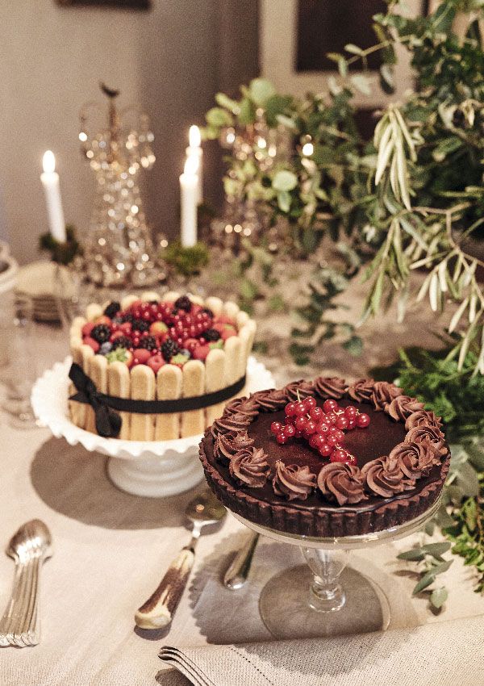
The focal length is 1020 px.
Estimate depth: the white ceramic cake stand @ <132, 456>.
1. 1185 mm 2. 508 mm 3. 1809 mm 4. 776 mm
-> 1
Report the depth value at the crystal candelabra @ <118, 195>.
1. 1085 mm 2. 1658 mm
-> 2
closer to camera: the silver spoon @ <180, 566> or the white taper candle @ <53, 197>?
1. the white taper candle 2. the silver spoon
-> 2
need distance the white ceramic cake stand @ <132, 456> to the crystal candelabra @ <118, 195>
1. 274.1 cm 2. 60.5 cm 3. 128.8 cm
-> 2
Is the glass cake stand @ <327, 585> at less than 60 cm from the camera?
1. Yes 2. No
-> 2
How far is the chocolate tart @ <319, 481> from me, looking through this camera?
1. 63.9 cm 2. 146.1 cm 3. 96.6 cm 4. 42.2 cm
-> 3
